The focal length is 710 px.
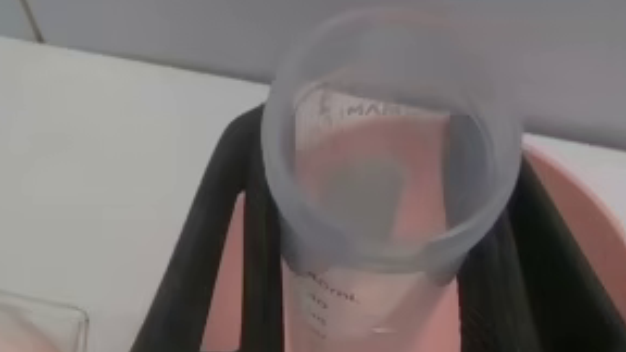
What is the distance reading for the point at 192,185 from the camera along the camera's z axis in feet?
1.11

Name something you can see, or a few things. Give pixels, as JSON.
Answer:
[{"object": "clear tube", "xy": [381, 211]}, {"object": "bowl", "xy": [605, 279]}]

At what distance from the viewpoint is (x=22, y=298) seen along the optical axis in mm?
305

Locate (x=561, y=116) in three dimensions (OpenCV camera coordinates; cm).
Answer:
(12.2, -2.9, 34.7)

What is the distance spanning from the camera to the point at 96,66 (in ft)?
1.24

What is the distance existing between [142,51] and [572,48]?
215 millimetres

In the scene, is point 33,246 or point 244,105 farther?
point 244,105

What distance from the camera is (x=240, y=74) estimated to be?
37.2 centimetres

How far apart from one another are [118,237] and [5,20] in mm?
147

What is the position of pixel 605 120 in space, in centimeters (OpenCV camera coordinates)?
(14.2, -2.7, 34.2)

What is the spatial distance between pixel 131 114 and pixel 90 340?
0.391ft

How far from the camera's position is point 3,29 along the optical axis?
1.258ft

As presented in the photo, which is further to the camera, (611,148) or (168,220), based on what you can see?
(611,148)

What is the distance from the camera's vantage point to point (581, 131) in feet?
1.16

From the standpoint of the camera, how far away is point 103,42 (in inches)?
14.72

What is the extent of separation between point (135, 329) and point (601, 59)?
233mm

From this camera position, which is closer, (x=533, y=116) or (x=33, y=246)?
(x=33, y=246)

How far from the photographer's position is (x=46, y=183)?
33.8cm
